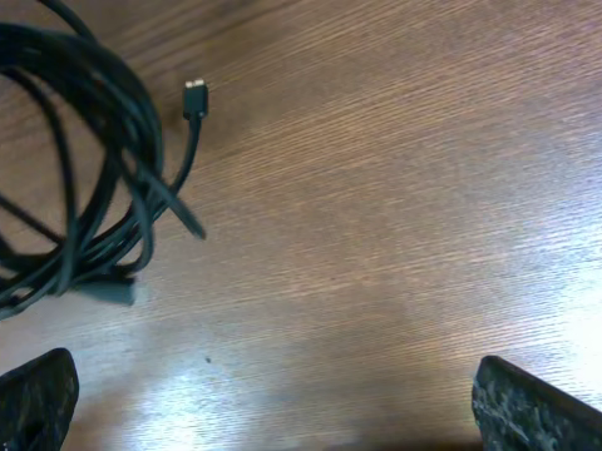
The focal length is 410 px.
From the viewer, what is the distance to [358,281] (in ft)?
0.903

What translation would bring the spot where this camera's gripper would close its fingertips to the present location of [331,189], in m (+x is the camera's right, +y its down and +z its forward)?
(0.025, -0.058, 0.171)

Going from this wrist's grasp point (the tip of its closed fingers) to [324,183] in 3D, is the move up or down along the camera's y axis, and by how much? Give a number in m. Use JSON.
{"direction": "up", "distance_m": 0.062}

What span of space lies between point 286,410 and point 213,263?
0.415ft

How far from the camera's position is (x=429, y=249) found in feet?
0.851

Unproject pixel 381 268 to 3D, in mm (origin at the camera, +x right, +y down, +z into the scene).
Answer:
(52, 28, 270)

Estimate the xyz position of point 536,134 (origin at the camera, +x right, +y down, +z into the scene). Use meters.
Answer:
(0.130, -0.050, 0.231)

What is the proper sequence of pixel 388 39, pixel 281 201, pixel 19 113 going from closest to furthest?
pixel 388 39 < pixel 281 201 < pixel 19 113

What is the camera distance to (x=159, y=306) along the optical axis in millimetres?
320

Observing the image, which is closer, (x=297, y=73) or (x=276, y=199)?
(x=297, y=73)

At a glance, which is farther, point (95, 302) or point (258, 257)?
point (95, 302)

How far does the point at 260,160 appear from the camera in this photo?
273 mm

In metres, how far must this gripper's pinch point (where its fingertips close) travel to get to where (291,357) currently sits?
0.216

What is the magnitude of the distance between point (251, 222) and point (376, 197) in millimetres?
88

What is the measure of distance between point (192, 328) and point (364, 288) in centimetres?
14.0

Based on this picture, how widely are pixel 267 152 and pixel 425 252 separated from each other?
0.395 ft

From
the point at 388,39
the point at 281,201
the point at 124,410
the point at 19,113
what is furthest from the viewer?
the point at 124,410

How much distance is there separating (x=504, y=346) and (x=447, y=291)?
50mm

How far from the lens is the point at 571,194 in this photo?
23.4 cm

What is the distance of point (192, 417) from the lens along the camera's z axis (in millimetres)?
338

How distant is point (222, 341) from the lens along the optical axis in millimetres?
313

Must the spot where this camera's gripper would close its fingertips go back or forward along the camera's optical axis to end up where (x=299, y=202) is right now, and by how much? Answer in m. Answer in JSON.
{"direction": "forward", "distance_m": 0.178}

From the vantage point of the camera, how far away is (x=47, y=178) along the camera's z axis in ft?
1.051

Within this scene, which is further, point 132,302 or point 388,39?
point 132,302

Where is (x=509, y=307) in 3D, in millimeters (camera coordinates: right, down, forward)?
(128, 50, 256)

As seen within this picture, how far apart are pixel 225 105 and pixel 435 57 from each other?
133 mm

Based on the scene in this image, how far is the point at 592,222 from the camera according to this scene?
0.234 m
